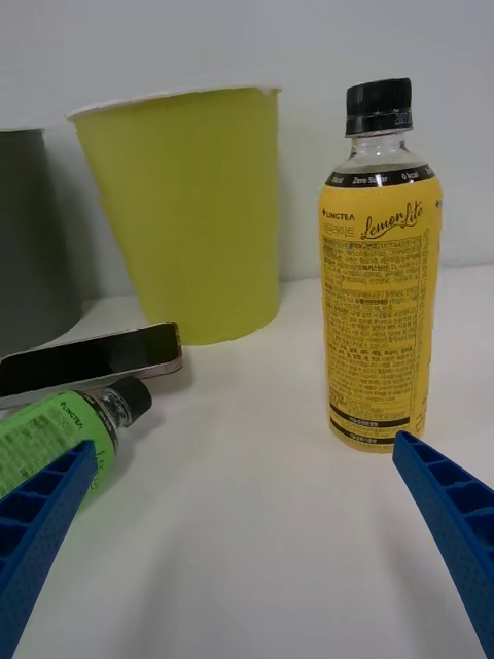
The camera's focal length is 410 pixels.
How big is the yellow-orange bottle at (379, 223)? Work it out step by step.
Real size ≈ 20.3 cm
Edge pixels: (370, 450), (385, 80)
Size in the image = √((385 − 370)² + (450 − 80)²) = 370 px
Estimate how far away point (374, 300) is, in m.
0.21
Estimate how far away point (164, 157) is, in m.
0.33
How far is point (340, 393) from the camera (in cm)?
25.1
